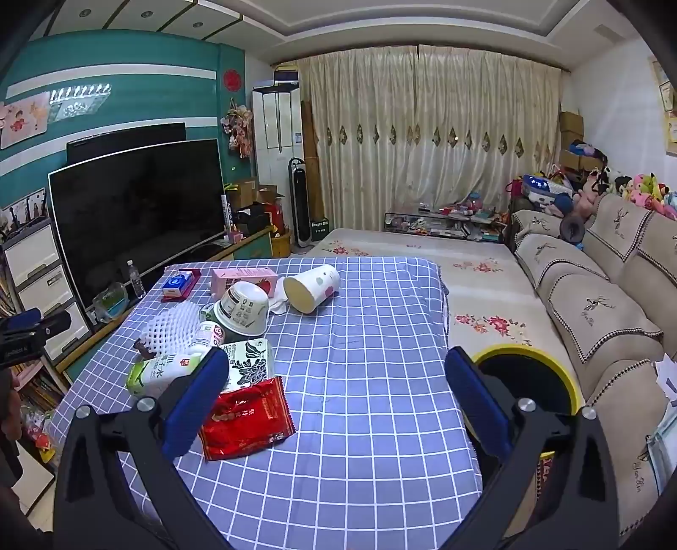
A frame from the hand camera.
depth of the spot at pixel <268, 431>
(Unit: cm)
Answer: about 22.8 centimeters
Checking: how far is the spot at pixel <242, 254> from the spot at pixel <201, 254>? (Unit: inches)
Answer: about 14.0 inches
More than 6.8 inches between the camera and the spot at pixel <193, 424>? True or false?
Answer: false
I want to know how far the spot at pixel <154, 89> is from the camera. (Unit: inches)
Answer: about 48.2 inches
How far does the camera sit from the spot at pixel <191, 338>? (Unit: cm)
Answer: about 36.5 centimeters
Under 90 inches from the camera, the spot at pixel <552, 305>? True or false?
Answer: true
